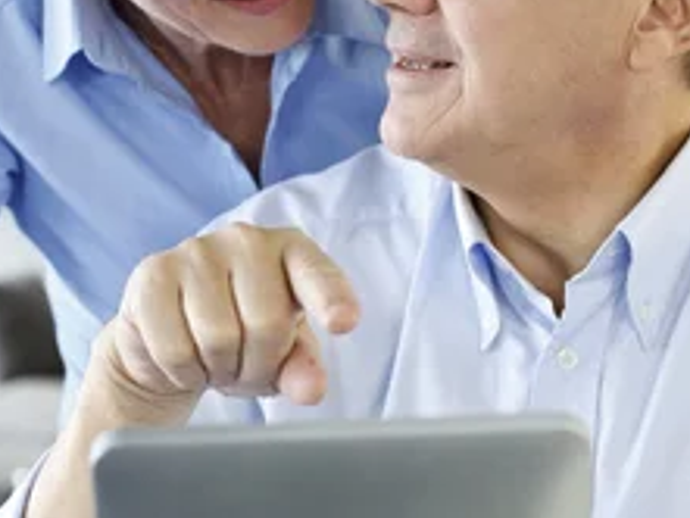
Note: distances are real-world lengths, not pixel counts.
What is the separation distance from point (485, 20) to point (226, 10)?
0.28 metres

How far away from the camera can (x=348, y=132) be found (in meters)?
2.04

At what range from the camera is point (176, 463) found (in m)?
1.06

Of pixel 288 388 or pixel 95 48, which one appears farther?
pixel 95 48

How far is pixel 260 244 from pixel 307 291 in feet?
0.19

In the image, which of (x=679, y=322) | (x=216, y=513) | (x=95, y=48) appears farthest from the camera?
(x=95, y=48)

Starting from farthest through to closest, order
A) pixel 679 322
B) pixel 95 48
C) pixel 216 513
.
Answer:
pixel 95 48 → pixel 679 322 → pixel 216 513

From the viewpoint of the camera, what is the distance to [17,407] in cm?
760

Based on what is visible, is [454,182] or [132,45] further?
[132,45]

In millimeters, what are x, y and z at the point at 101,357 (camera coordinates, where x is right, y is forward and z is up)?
(-140, 1374, -56)

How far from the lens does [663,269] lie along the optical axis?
1.63 metres

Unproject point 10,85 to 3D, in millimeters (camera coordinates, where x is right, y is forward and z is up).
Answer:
(-287, 2051, 149)

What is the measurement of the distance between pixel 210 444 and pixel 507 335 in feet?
2.13

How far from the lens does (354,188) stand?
1.80 metres

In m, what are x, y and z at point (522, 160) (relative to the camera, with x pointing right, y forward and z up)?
(0.12, 1.67, 0.07)

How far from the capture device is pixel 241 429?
41.8 inches

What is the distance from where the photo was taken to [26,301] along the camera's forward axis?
784 cm

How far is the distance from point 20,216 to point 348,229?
1.61 feet

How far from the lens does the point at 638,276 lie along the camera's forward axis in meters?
1.62

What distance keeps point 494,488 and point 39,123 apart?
3.57 ft

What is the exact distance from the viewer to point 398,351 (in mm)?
1694

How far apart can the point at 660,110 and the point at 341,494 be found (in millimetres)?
728

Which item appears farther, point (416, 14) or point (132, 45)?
point (132, 45)
